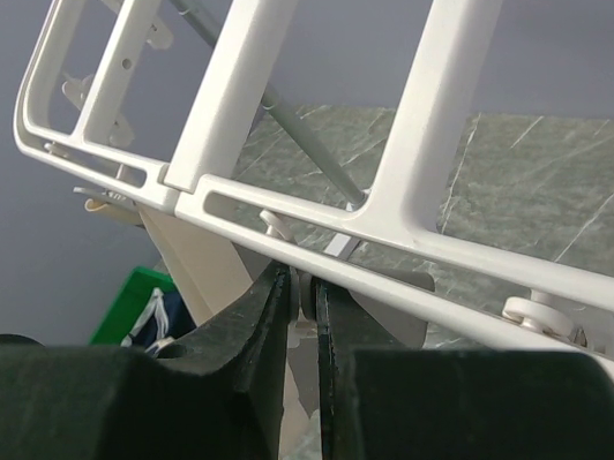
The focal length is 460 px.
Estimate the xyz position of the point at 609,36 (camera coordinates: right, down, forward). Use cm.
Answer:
(32.0, -20.5, 45.6)

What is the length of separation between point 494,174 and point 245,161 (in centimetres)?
55.2

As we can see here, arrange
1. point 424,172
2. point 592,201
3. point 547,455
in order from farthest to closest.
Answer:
point 592,201, point 424,172, point 547,455

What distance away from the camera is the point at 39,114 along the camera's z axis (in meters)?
0.267

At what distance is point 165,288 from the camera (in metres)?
0.829

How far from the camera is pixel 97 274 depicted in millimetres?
914

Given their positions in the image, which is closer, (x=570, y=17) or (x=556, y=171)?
(x=570, y=17)

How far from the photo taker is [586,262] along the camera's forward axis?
47.2cm

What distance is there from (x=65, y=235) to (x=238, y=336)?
89.0 centimetres

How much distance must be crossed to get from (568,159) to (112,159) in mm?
538

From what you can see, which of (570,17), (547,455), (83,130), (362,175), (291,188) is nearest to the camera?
(547,455)

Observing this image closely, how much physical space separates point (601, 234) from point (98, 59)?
843 mm

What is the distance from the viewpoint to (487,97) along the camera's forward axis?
638 mm

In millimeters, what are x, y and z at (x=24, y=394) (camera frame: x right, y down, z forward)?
(-20, 12, 33)

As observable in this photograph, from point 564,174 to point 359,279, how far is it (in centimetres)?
53.4

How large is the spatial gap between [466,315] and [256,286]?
51 millimetres

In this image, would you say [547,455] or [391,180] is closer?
[547,455]

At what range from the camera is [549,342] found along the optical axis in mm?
80

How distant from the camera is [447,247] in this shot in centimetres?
9.3

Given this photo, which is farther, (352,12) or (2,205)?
(2,205)

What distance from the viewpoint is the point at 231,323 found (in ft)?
0.300

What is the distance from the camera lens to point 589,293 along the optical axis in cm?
7.5

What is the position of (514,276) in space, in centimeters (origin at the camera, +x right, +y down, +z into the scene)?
(3.9, 0.9, 8.3)
